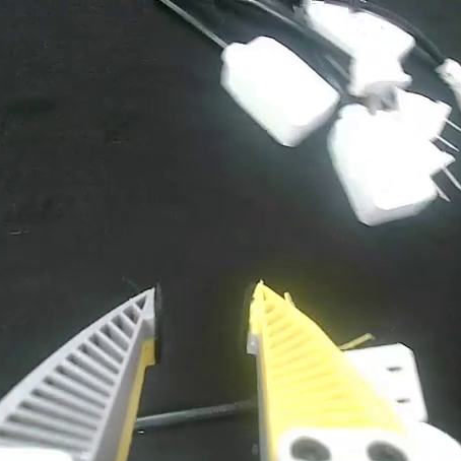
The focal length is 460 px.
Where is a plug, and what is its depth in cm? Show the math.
Pixel: (273, 85)
Edge pixels: (234, 44), (316, 126)
Span in the image = √((316 - 234)² + (126 - 44)²) = 116 px
Physical span ≈ 5.9 cm
Depth = focal length × physical span / span in the image = 460 × 5.9 / 116 = 23.4 cm
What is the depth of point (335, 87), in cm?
23.0
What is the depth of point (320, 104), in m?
0.21
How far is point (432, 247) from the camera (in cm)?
21.6
